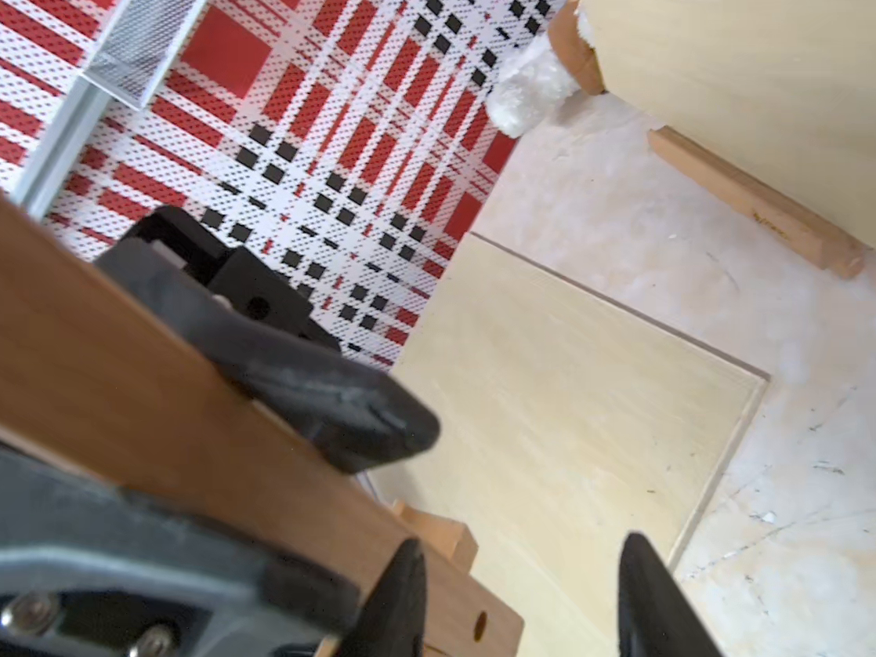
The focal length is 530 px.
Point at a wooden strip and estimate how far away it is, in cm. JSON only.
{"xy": [800, 228], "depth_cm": 31.7}
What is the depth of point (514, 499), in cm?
46.3
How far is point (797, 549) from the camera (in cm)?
30.4
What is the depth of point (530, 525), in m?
0.438
